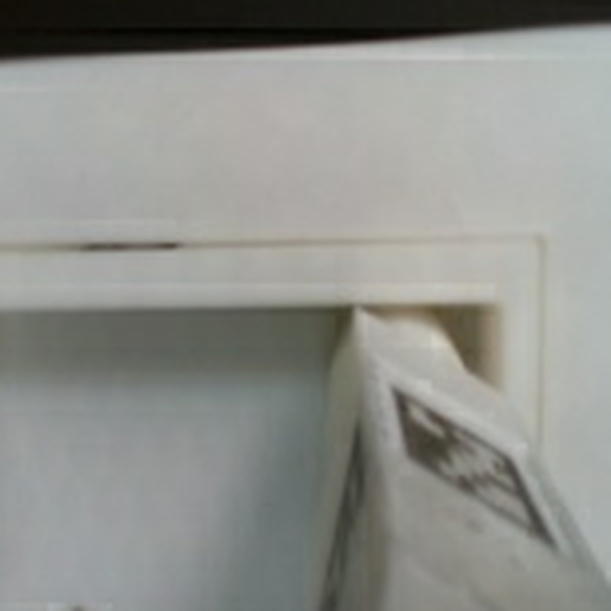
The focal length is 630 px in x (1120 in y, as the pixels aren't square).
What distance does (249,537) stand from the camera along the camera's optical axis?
15.2 cm

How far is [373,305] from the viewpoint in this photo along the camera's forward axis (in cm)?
11.8

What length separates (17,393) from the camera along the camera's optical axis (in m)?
0.15

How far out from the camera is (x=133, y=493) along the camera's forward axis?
0.15m

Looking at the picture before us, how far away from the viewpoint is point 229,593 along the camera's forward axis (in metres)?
0.15

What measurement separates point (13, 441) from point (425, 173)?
10.5cm

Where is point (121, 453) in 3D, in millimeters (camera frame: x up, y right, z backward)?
(-20, -44, -152)

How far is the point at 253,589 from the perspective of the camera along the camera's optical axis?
15.3 centimetres

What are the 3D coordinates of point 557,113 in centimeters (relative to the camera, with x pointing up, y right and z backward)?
(1.9, 4.4, -11.2)

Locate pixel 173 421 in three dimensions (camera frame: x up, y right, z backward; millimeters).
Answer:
(-16, -31, -150)

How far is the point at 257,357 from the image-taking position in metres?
0.15

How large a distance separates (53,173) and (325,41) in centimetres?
5.9

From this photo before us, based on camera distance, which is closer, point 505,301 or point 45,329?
point 505,301

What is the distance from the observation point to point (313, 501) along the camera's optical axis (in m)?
0.15

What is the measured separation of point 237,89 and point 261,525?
0.06 metres

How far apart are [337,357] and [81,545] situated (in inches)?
2.73

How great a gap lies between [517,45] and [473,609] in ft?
0.23

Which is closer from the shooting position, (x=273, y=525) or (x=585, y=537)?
(x=585, y=537)

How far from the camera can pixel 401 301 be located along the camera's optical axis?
0.383 ft

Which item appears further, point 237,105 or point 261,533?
point 261,533

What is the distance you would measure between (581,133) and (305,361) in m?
0.06
